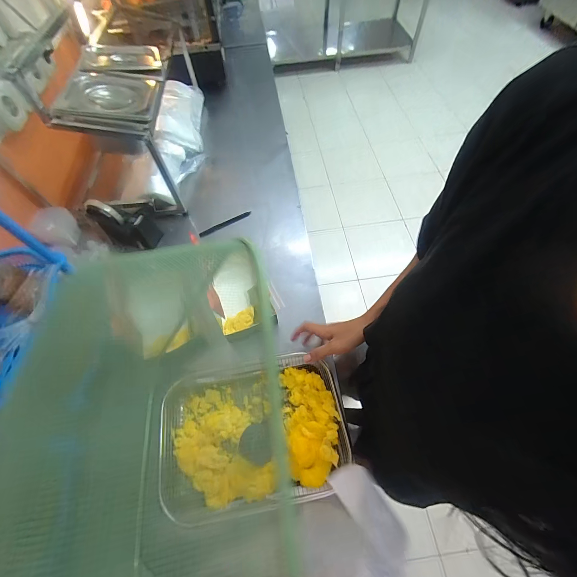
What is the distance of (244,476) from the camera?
16.84 inches

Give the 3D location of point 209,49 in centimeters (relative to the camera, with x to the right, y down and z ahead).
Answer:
(-26.0, -78.7, 91.8)

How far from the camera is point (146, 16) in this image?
811mm

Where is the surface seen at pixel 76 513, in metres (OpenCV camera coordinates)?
(-0.311, 0.331, 0.409)

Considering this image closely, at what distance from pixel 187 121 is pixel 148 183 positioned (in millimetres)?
278

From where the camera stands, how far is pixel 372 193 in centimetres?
181.1

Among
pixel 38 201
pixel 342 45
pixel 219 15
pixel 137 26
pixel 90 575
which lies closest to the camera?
pixel 90 575

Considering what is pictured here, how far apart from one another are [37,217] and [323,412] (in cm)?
75.8

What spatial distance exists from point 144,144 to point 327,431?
66.6 cm

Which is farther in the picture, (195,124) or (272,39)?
(272,39)

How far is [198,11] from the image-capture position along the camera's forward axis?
847mm

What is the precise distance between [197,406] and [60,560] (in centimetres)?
24.0

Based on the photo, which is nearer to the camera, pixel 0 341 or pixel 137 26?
pixel 0 341

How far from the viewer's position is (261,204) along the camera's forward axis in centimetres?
77.5

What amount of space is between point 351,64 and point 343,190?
93.6 cm

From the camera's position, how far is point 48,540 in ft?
1.215

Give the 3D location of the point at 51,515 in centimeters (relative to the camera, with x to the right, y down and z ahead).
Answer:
(-33.2, 31.8, 39.0)

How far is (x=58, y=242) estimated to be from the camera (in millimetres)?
679

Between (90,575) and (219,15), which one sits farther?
(219,15)

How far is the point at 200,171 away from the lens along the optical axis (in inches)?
31.92

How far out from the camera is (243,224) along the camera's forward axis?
2.391 ft

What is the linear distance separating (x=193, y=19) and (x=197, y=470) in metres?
1.215

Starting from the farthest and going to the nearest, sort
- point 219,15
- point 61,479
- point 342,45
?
1. point 342,45
2. point 219,15
3. point 61,479
